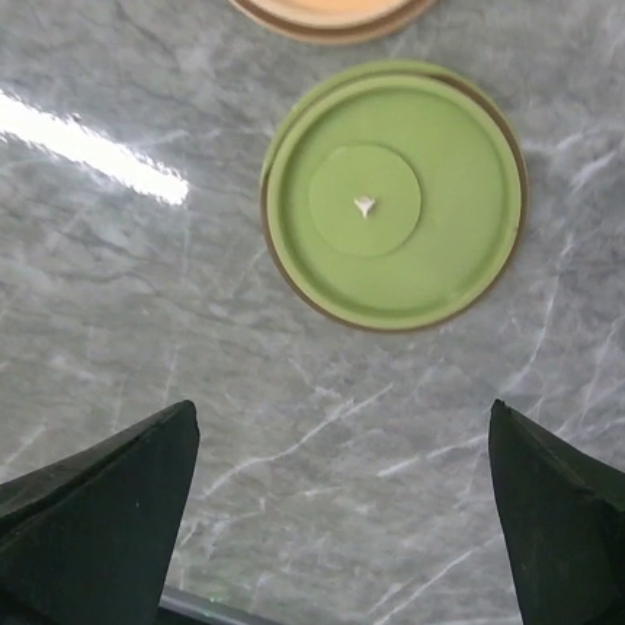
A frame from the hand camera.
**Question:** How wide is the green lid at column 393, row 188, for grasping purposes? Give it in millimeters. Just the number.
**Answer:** 106

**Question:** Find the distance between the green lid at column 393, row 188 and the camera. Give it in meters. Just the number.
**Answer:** 0.236

